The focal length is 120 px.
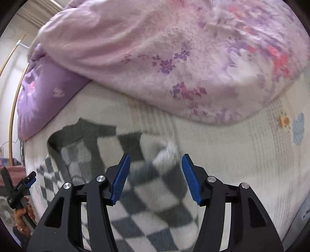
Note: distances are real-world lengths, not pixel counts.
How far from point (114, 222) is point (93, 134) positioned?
0.215 m

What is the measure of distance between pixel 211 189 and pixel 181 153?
124 mm

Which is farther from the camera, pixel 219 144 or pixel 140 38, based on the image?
pixel 219 144

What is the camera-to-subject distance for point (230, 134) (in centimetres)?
16.5

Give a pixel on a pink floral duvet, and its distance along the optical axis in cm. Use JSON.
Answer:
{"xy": [174, 58], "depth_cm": 13.1}

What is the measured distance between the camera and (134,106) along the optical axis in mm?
221

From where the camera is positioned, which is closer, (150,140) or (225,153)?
(225,153)

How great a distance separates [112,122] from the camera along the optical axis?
0.231 m

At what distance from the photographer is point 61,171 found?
10.59 inches

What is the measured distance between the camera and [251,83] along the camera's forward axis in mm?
111

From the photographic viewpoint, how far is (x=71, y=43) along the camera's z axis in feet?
0.477

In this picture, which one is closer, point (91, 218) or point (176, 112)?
point (91, 218)

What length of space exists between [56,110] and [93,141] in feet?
0.644

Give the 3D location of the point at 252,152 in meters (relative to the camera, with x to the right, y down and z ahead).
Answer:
(0.162, 0.043, 0.147)

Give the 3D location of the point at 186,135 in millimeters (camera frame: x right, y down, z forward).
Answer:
(49, 13, 188)

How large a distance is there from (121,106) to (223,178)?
0.228 meters

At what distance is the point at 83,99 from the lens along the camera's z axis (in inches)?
10.70

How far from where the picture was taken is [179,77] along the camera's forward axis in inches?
5.52
